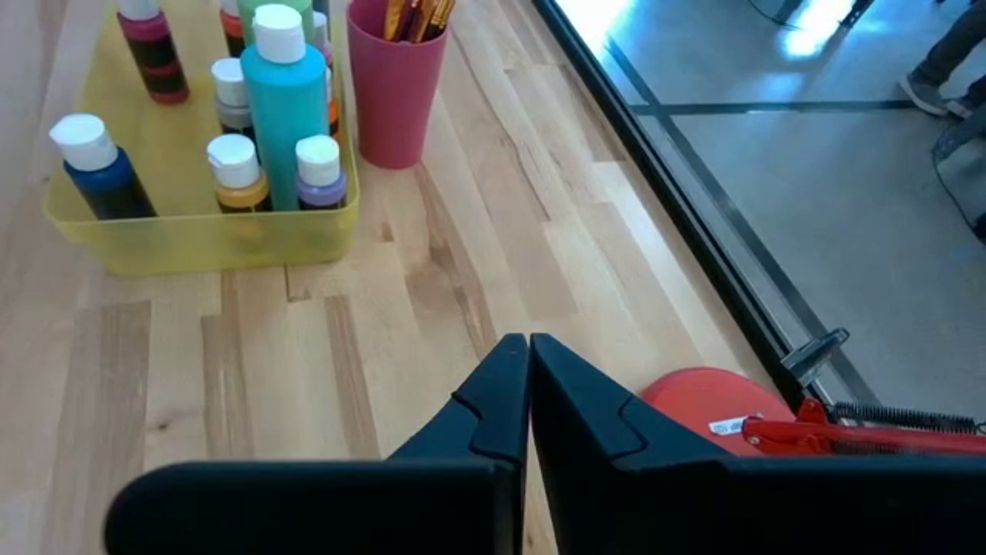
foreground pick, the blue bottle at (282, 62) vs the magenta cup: the blue bottle
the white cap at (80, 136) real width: 26 millimetres
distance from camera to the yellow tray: 330 millimetres
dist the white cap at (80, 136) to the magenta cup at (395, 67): 198 millimetres
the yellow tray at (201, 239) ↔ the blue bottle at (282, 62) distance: 128 millimetres
